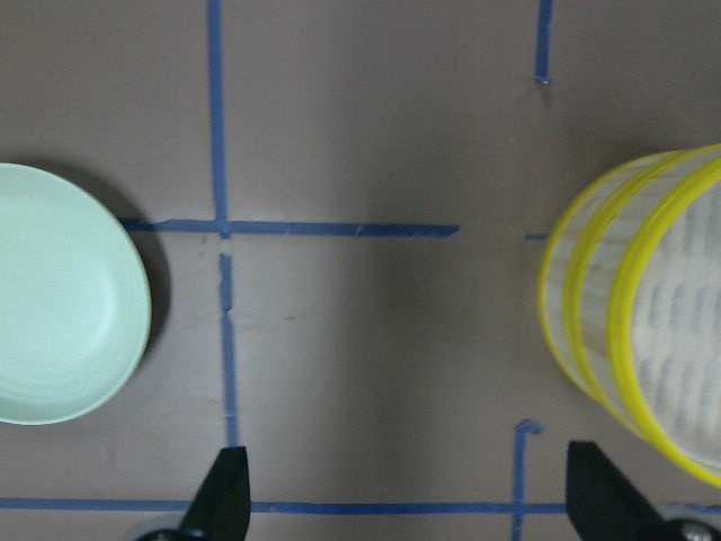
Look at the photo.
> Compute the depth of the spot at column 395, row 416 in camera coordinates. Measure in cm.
43 centimeters
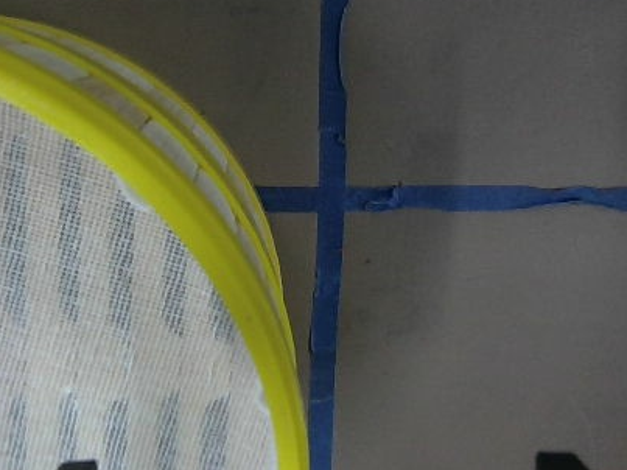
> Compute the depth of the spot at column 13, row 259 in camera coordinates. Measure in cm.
18 centimeters
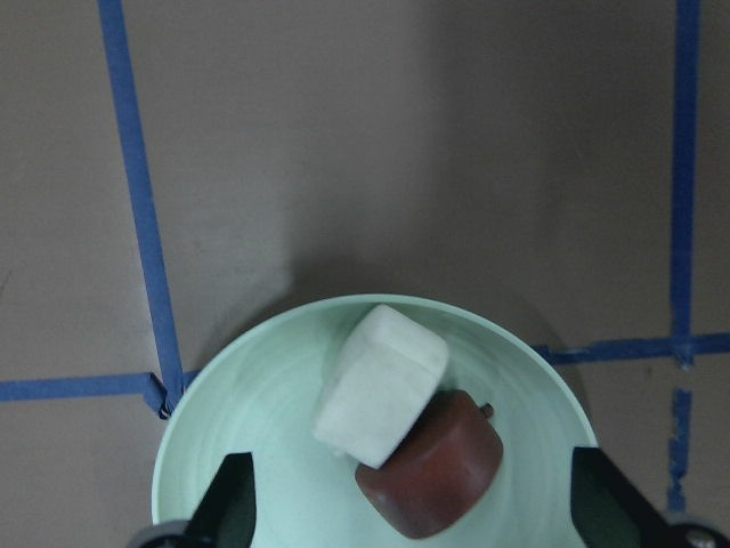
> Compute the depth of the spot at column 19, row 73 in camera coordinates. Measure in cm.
22 centimeters
